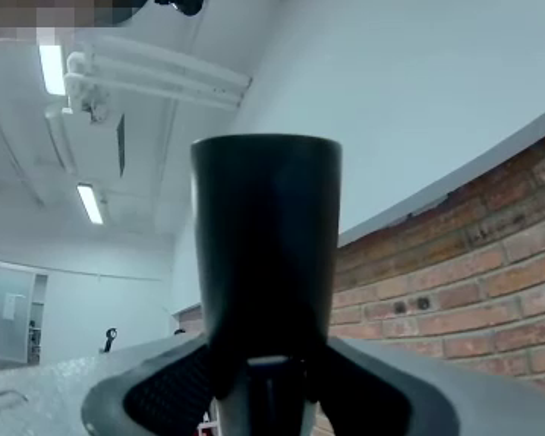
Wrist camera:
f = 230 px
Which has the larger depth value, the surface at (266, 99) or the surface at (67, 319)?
The surface at (67, 319).
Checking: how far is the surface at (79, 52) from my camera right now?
1.05m.
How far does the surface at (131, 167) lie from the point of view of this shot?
2.85m.
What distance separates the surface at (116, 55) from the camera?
1.23m.
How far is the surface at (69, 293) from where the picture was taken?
3.14m.
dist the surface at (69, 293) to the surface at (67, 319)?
0.46m.
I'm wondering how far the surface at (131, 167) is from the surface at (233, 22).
2.35m.
